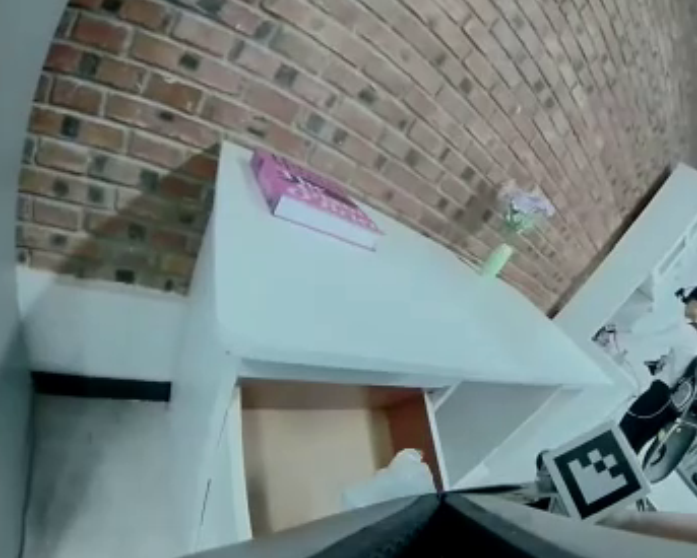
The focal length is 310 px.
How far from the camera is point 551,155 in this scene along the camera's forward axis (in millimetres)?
965

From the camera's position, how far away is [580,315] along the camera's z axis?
1.423 m

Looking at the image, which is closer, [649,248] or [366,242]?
[366,242]

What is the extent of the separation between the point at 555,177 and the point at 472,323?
38.29 inches

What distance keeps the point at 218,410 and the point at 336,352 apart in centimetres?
15.9

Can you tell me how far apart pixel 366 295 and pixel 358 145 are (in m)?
0.568

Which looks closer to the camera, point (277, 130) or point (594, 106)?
point (277, 130)

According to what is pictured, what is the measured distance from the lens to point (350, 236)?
454 mm

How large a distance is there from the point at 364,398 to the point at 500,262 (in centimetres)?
72.2

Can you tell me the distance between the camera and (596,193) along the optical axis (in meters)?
1.161

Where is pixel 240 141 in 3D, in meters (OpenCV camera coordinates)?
(-0.244, -0.305, 0.689)

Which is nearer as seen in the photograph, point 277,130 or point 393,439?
point 393,439

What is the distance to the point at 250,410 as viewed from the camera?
401 mm

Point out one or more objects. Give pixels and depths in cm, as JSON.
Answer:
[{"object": "drawer", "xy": [307, 461], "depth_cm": 39.8}]

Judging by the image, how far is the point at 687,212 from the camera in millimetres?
1043

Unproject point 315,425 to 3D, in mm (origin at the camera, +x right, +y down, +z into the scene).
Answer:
(-57, 217, 439)

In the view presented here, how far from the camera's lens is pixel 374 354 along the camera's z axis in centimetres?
23.8

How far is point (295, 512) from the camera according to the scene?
34.3 centimetres
